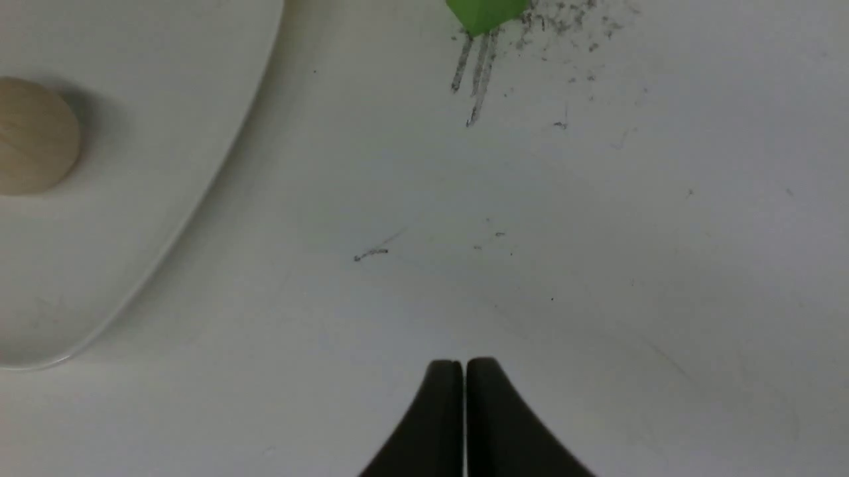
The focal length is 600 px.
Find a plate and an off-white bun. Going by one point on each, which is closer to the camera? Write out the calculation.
Plate: at (151, 63), depth ≈ 30.4 cm
Off-white bun: at (40, 126), depth ≈ 25.6 cm
Compare the depths: 25.6 < 30.4
Closer to the camera: off-white bun
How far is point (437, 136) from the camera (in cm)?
30.4
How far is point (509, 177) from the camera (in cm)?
29.8
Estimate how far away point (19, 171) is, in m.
0.257
